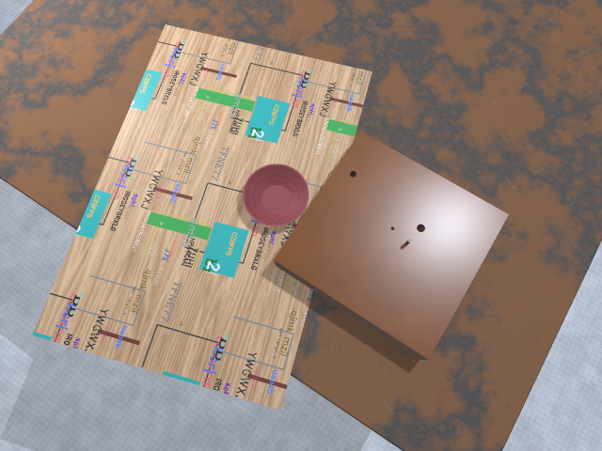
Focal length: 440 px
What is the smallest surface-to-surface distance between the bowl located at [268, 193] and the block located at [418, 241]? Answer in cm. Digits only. 0.6
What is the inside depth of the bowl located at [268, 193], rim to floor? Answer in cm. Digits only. 1.8
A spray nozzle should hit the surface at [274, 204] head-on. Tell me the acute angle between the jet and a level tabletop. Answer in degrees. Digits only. 90
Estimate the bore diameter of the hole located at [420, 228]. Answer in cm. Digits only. 1.0
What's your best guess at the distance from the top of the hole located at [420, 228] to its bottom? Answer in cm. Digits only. 1.4
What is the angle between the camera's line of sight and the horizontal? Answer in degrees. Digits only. 74
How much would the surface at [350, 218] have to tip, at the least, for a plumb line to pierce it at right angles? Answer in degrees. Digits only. 0
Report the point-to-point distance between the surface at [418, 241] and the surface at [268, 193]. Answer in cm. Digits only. 20.3
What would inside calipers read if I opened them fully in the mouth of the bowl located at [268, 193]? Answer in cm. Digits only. 8.2
